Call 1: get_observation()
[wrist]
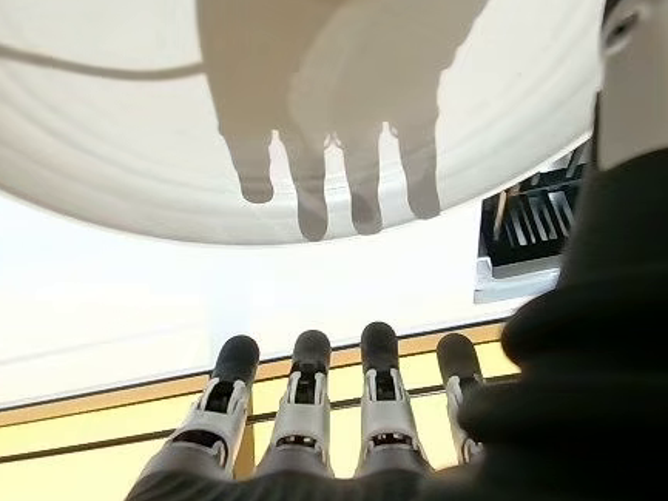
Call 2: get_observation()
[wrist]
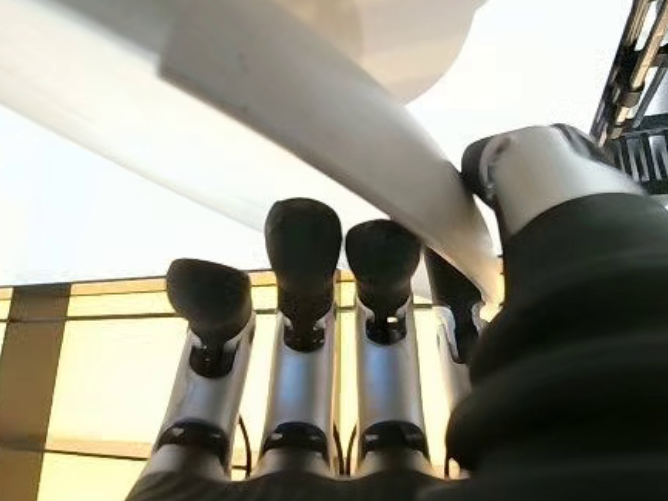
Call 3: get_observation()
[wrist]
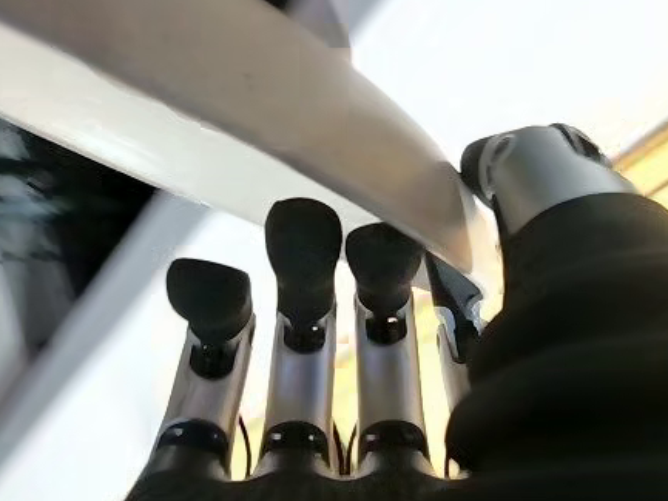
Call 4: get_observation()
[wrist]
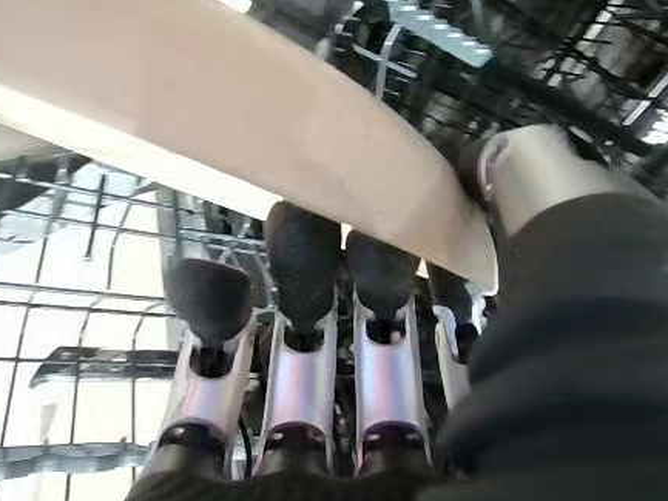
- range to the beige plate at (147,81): 7 cm
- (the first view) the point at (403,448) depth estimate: 10 cm
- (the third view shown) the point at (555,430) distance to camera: 5 cm
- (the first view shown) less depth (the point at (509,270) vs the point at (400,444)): The point at (400,444)
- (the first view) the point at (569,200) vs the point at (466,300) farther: The point at (466,300)
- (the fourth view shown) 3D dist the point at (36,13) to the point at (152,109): 2 cm
